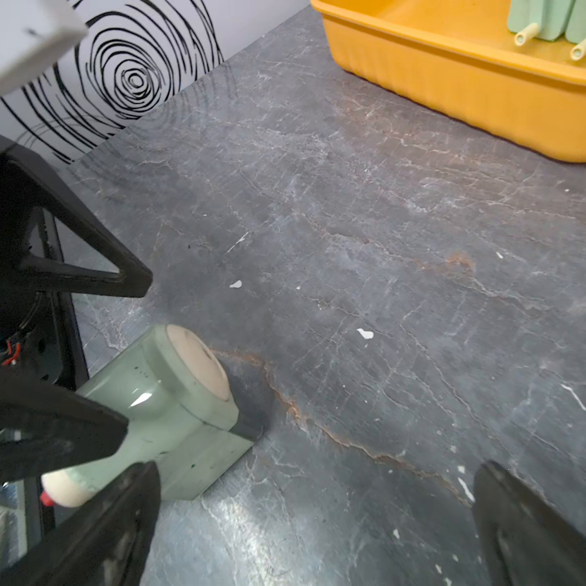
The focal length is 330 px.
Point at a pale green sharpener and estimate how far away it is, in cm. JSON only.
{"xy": [163, 383], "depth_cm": 14.1}
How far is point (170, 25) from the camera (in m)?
0.500
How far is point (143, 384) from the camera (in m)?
0.141
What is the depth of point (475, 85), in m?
0.248
